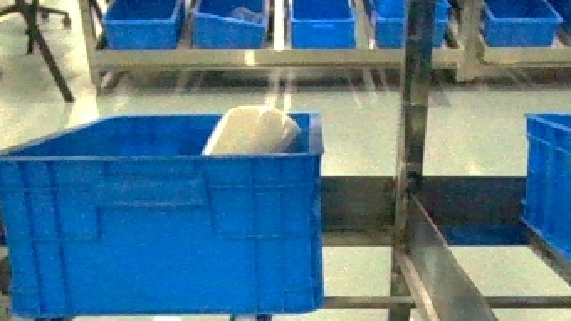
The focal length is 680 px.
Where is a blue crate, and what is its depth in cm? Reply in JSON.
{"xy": [126, 222], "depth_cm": 64.1}
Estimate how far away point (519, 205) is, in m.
1.05
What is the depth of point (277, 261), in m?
0.66
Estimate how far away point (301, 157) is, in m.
0.63
